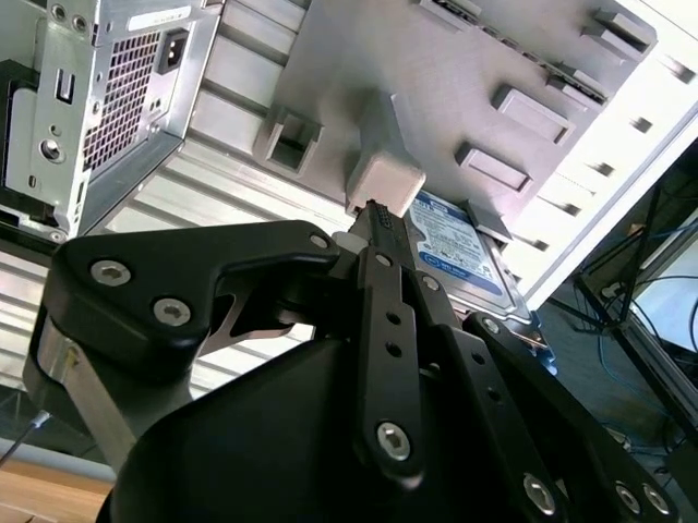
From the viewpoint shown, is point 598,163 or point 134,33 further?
point 598,163

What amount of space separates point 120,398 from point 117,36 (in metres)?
0.140

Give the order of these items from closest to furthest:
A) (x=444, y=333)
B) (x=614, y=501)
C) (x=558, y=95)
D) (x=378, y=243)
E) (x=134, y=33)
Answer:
(x=614, y=501), (x=444, y=333), (x=378, y=243), (x=134, y=33), (x=558, y=95)

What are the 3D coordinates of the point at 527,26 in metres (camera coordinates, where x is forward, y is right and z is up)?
(0.282, 0.119, 0.154)

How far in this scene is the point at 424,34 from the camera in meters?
0.286

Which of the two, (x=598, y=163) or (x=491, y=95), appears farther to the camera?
(x=598, y=163)

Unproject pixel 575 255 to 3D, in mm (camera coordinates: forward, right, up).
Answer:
(390, 207, 3)

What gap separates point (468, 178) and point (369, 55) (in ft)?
0.394

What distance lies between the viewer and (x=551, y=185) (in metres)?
0.351

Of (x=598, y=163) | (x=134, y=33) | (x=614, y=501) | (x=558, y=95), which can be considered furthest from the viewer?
(x=598, y=163)

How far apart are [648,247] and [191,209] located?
124.5 cm

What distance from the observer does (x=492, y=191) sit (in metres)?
0.347

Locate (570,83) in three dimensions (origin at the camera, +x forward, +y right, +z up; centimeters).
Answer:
(28.2, 14.7, 11.6)

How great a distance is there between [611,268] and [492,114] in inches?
48.16

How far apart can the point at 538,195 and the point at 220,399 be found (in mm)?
347

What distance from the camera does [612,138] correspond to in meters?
0.330

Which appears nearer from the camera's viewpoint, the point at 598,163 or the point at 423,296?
the point at 423,296

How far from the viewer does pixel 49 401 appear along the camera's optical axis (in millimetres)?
82

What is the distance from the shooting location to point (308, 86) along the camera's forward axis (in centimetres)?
30.7

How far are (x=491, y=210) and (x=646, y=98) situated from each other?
134mm

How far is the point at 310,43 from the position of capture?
291mm

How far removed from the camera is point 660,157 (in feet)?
1.109

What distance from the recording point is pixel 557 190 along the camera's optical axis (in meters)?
0.354
